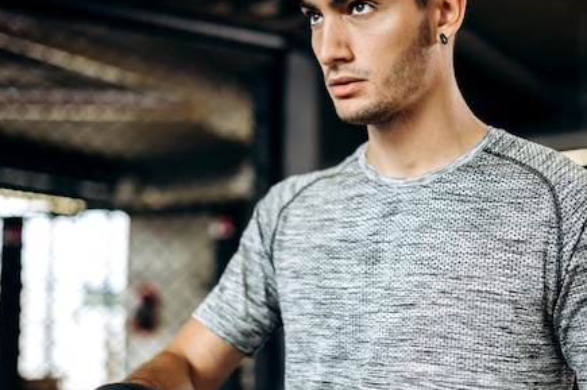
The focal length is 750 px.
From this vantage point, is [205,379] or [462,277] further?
[205,379]

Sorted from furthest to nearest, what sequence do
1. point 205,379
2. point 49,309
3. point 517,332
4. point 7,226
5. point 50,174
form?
point 50,174 > point 49,309 > point 7,226 > point 205,379 > point 517,332

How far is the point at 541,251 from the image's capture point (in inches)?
40.0

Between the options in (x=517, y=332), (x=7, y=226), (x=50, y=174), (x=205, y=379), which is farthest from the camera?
(x=50, y=174)

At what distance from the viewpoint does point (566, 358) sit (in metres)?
1.01

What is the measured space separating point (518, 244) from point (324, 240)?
12.4 inches

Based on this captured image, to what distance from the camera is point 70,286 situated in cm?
732

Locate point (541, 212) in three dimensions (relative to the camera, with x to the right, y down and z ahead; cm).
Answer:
(34, 2, 104)

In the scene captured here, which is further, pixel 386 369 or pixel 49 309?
pixel 49 309

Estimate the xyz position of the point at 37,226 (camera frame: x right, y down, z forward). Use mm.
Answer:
(-2262, 275, 6641)

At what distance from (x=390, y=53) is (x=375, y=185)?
0.69 feet

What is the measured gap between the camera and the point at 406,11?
1.13 m

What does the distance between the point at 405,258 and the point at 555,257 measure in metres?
0.21

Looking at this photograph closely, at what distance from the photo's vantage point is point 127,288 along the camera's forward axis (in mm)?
10360

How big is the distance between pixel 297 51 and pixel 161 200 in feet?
26.6

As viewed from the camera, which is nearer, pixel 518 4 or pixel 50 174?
pixel 518 4

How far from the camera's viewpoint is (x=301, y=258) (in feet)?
4.01

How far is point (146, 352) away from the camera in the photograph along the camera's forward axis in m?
10.2

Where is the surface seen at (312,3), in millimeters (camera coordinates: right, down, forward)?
(29, -295, 1178)

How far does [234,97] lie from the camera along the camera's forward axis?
719 centimetres

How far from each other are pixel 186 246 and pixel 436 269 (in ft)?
29.5

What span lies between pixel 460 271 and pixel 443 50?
365mm

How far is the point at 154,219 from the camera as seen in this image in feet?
33.1
